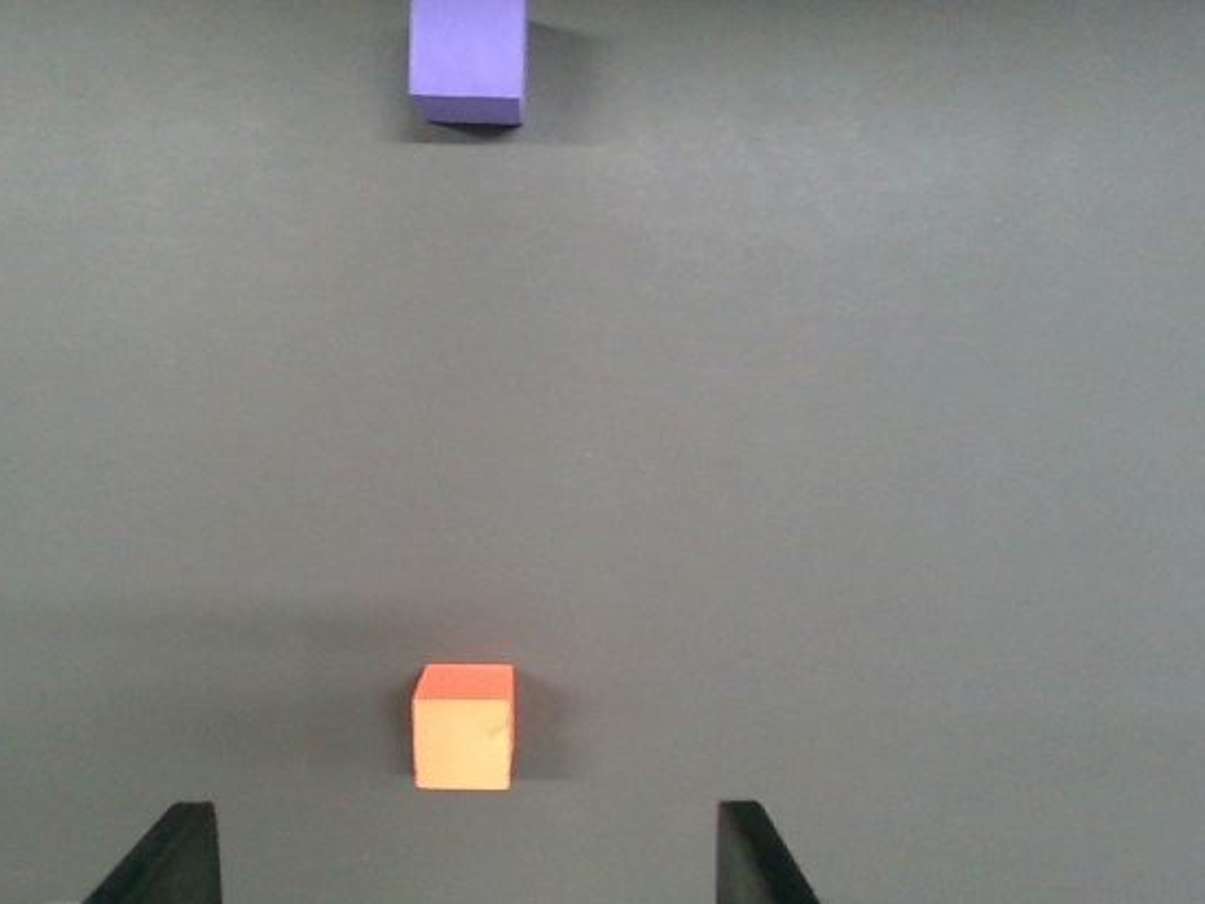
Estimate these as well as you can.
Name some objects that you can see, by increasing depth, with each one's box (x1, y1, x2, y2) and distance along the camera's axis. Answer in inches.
purple block: [409, 0, 528, 125], 18.1 in
orange cube: [411, 664, 515, 790], 21.3 in

